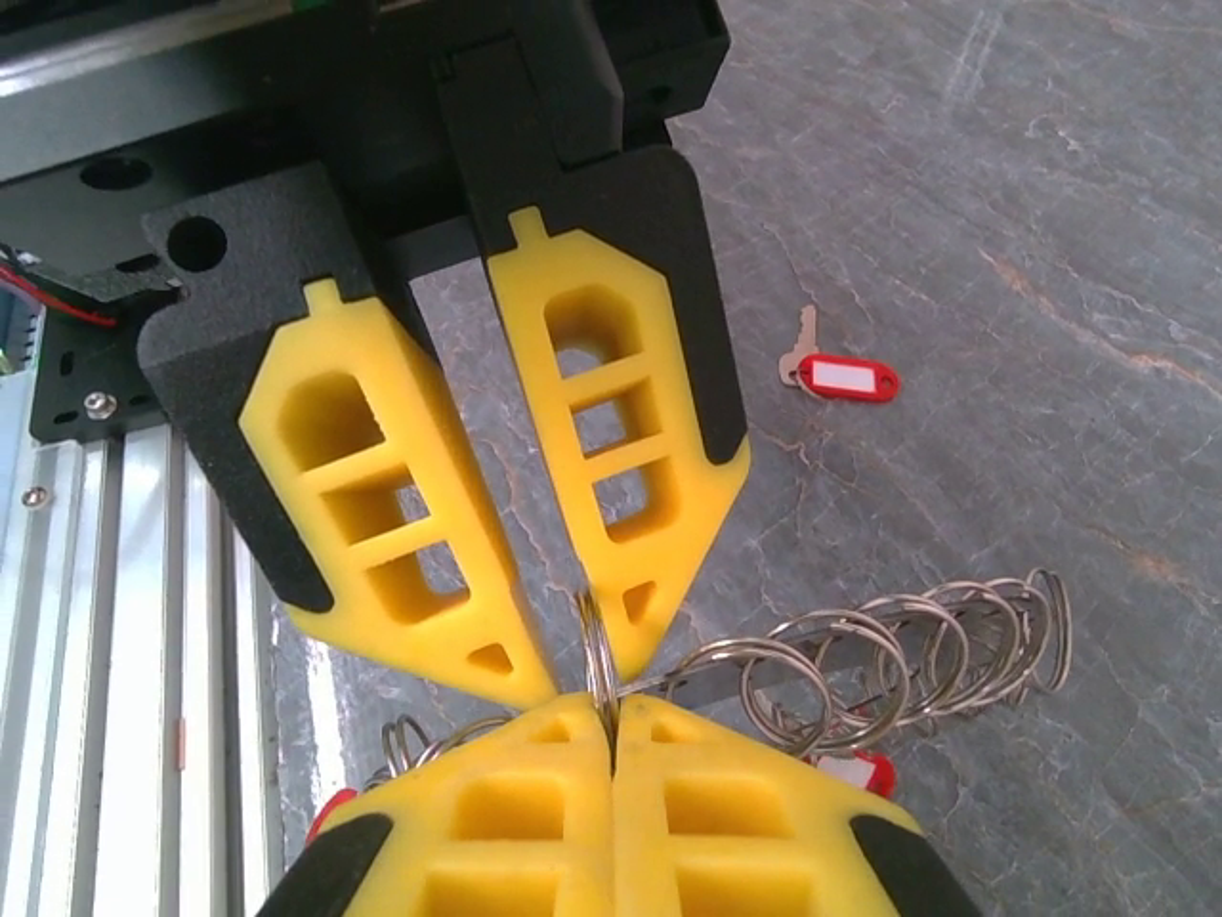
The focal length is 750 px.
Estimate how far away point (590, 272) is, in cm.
9.1
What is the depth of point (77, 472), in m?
0.348
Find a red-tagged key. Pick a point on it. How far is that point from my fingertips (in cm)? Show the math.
Where the fingertips would meet: at (621, 733), depth ≈ 9.3 cm
Red-tagged key: at (833, 377), depth ≈ 35.6 cm
Forward = object depth − fingertip depth = 35.6 − 9.3 = 26.3 cm
Right of the fingertips ≈ 10.2 cm
Down from the fingertips ≈ -7.1 cm
Distance = √(forward² + right² + down²) = √(26.3² + 10.2² + (-7.1)²) = 29.1 cm
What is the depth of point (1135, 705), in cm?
27.9
